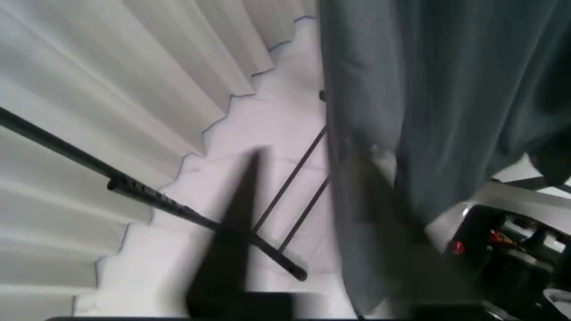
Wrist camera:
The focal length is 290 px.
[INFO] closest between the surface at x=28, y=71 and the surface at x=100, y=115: surface at x=28, y=71
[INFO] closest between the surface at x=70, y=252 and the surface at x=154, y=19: surface at x=154, y=19
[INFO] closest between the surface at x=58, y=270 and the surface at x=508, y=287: surface at x=508, y=287
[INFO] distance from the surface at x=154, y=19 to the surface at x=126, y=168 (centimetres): 61.2
